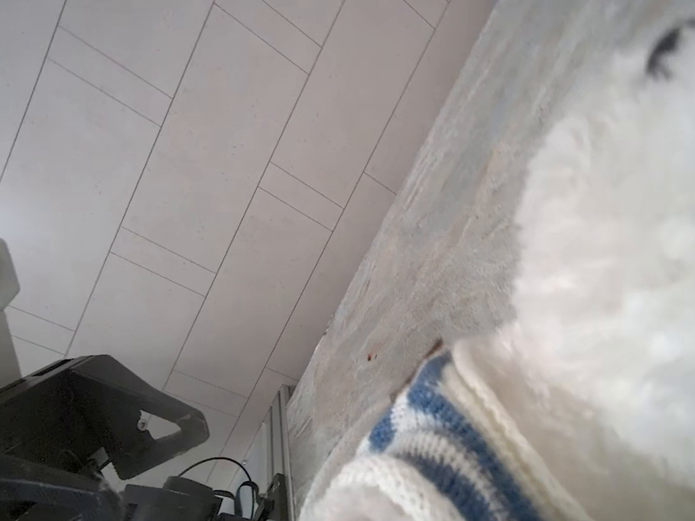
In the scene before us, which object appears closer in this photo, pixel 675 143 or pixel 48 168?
pixel 675 143

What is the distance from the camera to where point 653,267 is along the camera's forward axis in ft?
0.24

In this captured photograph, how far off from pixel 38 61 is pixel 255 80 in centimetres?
24.4

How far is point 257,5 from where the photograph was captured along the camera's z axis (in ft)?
2.12

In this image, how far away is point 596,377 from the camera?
0.09 metres

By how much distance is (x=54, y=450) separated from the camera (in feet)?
0.75

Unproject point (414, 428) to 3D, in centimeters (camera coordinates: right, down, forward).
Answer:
(1.7, 4.0, 10.3)

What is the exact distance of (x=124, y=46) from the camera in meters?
0.64

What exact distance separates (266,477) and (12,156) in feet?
1.64

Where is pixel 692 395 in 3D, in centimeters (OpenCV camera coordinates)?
(6.7, 2.4, 7.2)

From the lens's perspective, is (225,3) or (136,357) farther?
(136,357)

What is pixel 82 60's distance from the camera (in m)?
0.64

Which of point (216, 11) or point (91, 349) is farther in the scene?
point (91, 349)

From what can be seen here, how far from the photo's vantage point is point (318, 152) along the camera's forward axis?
2.234 ft

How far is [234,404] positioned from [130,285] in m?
0.23

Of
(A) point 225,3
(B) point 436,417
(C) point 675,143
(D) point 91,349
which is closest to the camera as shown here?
(C) point 675,143

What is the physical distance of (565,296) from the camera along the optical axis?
93mm

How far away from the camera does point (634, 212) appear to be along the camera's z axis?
8.1 cm

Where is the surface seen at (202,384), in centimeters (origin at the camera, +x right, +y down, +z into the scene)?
(-22.7, 19.2, 71.7)

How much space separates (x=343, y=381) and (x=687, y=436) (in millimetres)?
449

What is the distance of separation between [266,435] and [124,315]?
0.27m

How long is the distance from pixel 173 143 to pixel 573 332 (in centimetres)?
65.1

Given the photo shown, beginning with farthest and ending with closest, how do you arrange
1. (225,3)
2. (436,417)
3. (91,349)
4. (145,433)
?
(91,349), (225,3), (145,433), (436,417)
